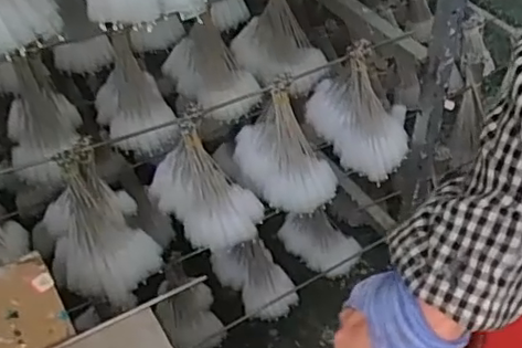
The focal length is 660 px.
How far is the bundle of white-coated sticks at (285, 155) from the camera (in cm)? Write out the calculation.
Edges: (270, 91), (331, 199)
Real size ~ 18.9 cm
Size in the image = sqrt((331 - 270)**2 + (199 - 91)**2) = 124 px
Depth = focal length * real size / size in the image = 660 * 18.9 / 124 = 100.6 cm
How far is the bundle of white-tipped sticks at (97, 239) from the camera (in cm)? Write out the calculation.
Edges: (63, 157), (148, 276)
Real size ~ 19.0 cm
Size in the image = sqrt((148 - 63)**2 + (276 - 157)**2) = 146 px
Depth = focal length * real size / size in the image = 660 * 19.0 / 146 = 85.9 cm
